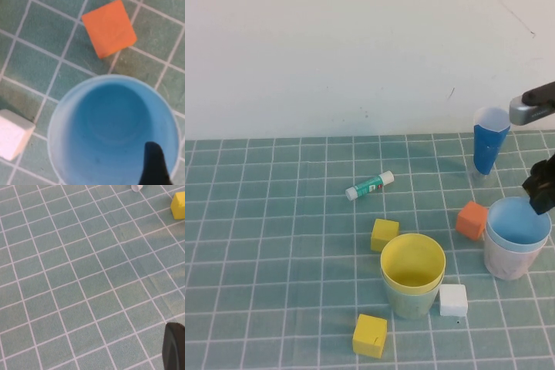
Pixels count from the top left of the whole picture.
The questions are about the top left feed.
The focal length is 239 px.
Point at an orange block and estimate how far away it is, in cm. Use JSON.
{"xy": [109, 28], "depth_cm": 19.4}
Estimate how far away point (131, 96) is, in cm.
23.1
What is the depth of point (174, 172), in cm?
24.5
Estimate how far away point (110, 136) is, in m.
0.234
